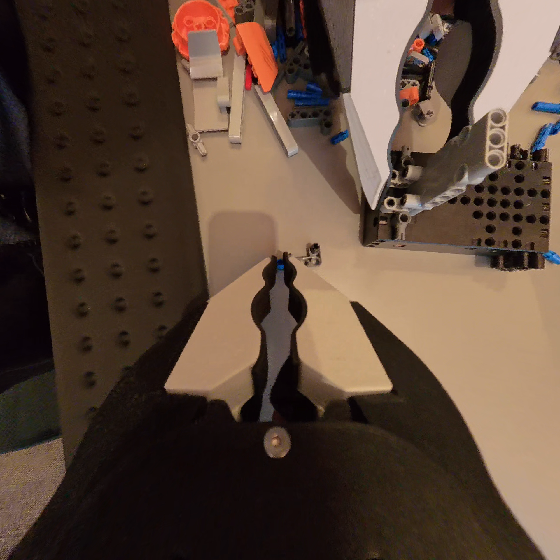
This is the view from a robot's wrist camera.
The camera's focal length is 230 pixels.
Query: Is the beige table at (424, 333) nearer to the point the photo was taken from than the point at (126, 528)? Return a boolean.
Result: False
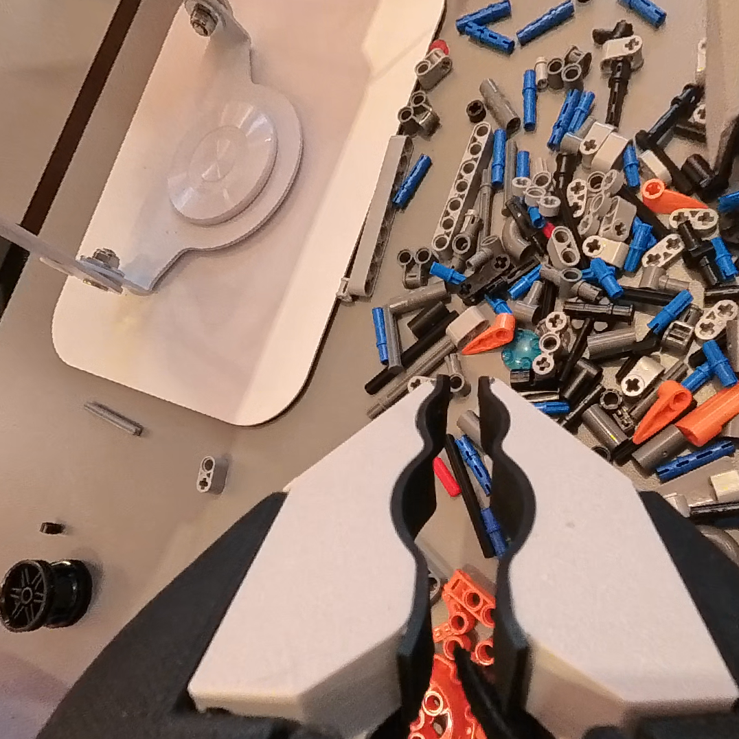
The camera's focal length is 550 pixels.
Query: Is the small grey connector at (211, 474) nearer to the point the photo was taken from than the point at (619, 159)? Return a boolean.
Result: False
